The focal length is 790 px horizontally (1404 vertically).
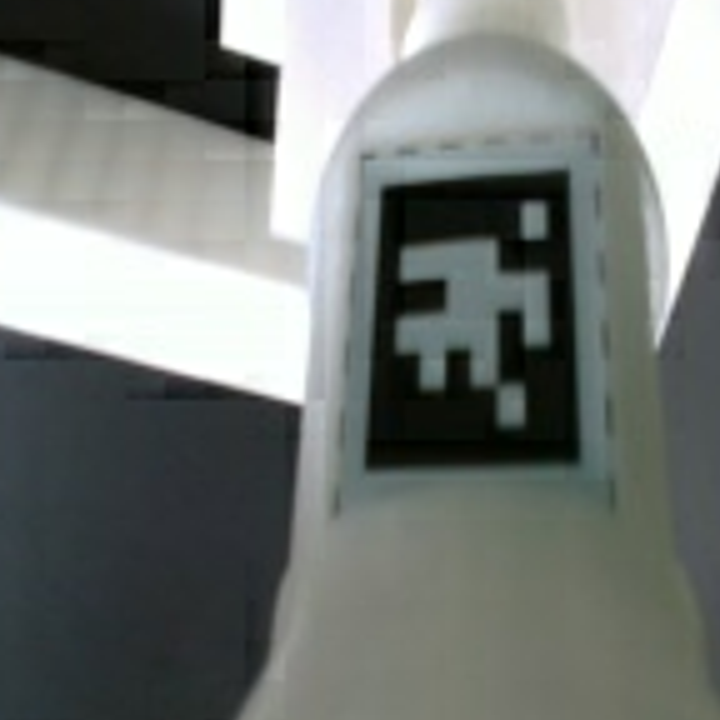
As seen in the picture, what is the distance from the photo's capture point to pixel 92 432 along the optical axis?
0.24 m

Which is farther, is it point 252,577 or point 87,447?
point 252,577

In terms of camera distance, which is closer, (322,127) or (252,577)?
(322,127)

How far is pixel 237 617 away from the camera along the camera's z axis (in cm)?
27.2

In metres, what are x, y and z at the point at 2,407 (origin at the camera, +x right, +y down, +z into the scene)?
(-0.103, 0.008, 0.237)

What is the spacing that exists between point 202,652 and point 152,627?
18 mm

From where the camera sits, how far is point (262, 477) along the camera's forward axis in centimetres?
24.5

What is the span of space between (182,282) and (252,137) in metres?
0.03

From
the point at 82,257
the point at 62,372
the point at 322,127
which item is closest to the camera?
the point at 322,127

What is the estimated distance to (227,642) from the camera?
0.28 m

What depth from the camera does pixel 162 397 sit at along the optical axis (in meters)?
0.23

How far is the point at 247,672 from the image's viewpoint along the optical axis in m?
0.28

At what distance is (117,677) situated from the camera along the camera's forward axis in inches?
11.24

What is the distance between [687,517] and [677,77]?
0.392 feet

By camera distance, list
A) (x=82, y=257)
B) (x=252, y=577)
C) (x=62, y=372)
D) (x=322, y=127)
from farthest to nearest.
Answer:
(x=252, y=577) > (x=62, y=372) > (x=82, y=257) > (x=322, y=127)

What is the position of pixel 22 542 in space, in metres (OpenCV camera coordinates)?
(-0.107, 0.033, 0.259)

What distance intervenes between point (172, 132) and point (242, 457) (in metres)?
0.07

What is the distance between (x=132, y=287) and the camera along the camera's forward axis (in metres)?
0.18

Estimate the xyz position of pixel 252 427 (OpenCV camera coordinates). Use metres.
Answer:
(-0.032, 0.011, 0.237)

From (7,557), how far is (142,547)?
0.142 ft

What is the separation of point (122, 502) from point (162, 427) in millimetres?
24

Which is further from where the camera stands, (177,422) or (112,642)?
(112,642)

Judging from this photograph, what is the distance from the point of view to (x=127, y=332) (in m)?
0.18
